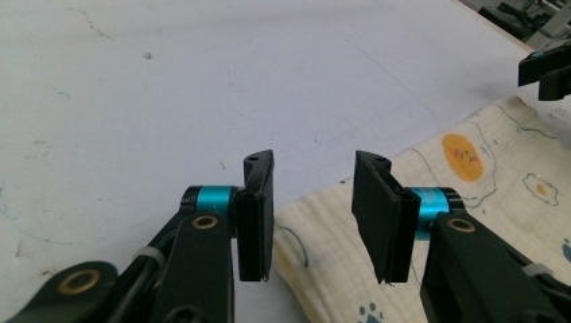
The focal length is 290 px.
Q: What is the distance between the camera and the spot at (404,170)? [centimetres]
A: 20.1cm.
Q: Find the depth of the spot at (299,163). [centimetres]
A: 17.9cm.
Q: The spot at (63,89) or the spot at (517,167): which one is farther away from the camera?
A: The spot at (517,167).
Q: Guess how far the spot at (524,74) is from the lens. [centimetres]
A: 28.8cm.
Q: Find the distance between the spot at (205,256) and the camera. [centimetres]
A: 5.9cm.
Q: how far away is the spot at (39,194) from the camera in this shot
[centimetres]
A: 12.7cm.
